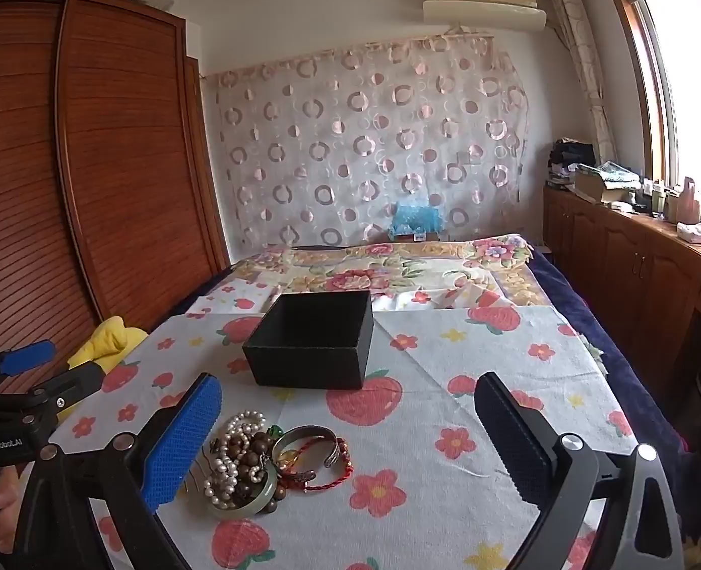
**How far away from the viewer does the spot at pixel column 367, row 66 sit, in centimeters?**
175.7 centimeters

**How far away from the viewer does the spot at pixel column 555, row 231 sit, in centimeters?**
179.5 centimeters

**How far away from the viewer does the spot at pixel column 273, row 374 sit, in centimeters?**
32.8 centimeters

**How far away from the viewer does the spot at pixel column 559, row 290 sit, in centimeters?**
95.5 centimeters

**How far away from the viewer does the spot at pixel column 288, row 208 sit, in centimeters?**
226.7 centimeters

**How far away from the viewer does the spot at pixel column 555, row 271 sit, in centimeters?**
108.9 centimeters

